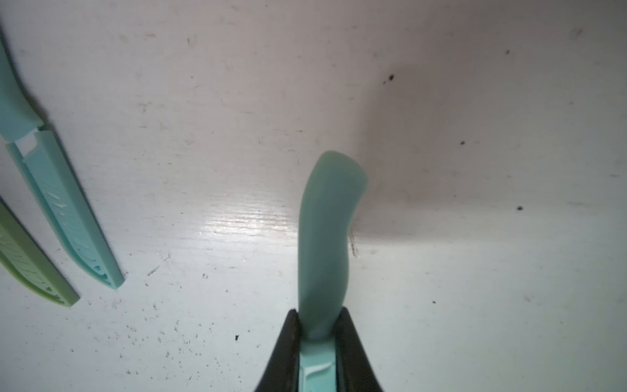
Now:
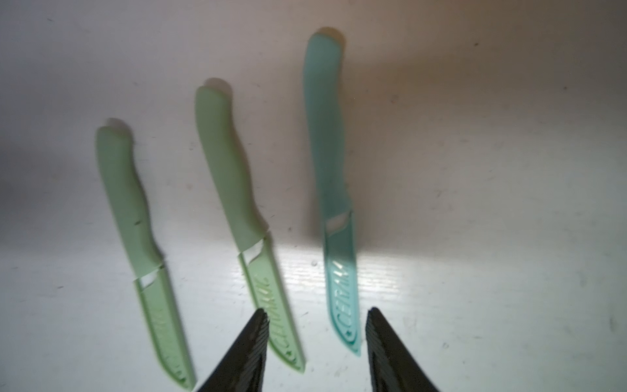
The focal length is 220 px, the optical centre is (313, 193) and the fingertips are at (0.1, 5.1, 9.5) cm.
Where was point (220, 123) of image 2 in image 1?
out of view
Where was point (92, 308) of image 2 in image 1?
out of view
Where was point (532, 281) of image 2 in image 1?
[269, 209]
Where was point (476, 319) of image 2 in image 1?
[227, 249]
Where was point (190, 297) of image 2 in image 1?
out of view
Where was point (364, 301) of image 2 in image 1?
[109, 235]
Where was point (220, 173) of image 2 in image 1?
out of view
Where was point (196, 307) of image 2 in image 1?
out of view
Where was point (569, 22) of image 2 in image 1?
out of view
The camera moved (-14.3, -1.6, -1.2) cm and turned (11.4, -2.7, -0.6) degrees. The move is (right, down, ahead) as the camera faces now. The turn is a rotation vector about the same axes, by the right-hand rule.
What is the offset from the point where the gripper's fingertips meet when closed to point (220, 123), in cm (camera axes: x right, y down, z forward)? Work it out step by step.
Match in image 1: out of view, so can't triangulate
Estimated depth ≈ 12.3 cm
Right of the camera ≈ -5.2 cm
Down from the camera ≈ -3.7 cm
From the fingertips = (right, down, depth) − fingertips = (-5.2, -3.7, 12.3) − (0.1, 5.1, 9.5) = (-5.3, -8.8, 2.8) cm
Would closing now pinch that exact spot? no
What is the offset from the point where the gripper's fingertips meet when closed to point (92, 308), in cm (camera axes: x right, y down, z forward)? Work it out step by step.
Match in image 1: out of view, so can't triangulate
Estimated depth ≈ 15.6 cm
Right of the camera ≈ -15.7 cm
Down from the camera ≈ 7.6 cm
From the fingertips = (right, down, depth) − fingertips = (-15.7, 7.6, 15.6) − (0.1, 5.1, 9.5) = (-15.8, 2.5, 6.1) cm
Would closing now pinch that exact spot? no
